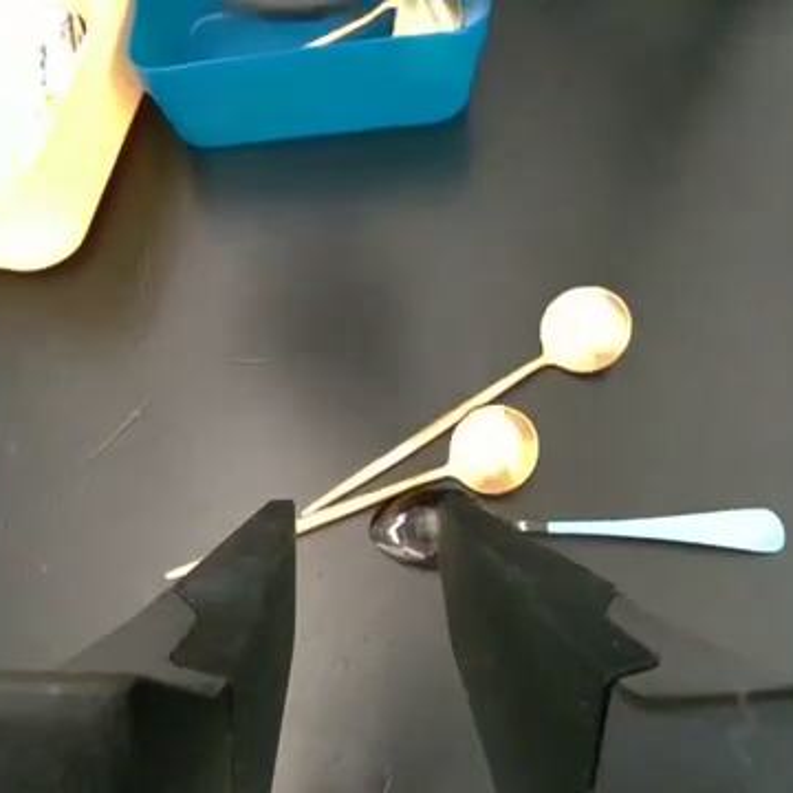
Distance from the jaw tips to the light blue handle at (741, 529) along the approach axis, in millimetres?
Estimated 160 mm.

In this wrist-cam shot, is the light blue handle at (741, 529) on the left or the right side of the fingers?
From what I can see, right.

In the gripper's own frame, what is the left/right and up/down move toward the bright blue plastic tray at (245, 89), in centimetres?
The gripper should go 4.0 cm left and 8.3 cm up.

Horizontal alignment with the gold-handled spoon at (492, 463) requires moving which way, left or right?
Easy: right.

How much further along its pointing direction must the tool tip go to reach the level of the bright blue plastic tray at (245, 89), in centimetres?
31.0 cm along the approach axis.

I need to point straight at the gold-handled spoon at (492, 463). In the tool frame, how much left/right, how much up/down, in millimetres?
The sideways and vertical offset from the gripper's axis to the gold-handled spoon at (492, 463) is 72 mm right and 73 mm down.

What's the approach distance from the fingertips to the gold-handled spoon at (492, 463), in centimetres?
18.3 cm in the pointing direction.

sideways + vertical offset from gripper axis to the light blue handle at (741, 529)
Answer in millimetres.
To line the gripper up with the light blue handle at (741, 529) in its own frame, it should move 171 mm right and 92 mm down.

